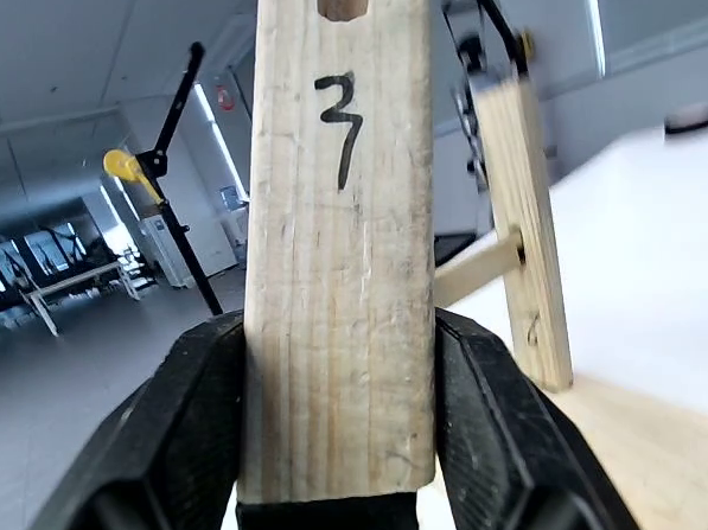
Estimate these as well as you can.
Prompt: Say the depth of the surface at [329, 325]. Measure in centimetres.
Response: Roughly 7.6 cm from the viewpoint.

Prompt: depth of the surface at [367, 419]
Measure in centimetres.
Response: Roughly 7.3 cm.

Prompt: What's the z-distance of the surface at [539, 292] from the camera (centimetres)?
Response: Its depth is about 24.6 cm.

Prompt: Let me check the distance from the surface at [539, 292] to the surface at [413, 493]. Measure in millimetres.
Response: Best guess: 208 mm.

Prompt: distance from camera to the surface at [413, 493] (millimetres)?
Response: Depth: 75 mm.

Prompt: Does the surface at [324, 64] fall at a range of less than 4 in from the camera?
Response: yes

